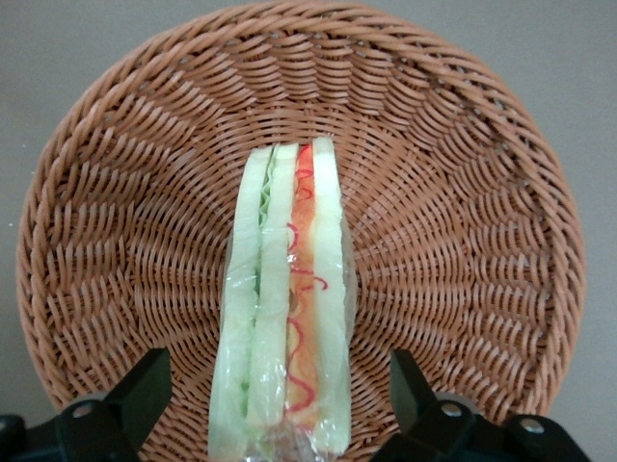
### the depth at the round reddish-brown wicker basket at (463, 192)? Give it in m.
0.222 meters.

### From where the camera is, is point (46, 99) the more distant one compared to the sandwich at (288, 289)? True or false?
true

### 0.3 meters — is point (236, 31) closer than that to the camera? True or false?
true

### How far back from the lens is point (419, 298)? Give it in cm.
Close to 23.3 centimeters.

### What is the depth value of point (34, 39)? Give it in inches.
I'd say 9.0 inches.

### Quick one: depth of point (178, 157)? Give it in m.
0.226 meters from the camera.

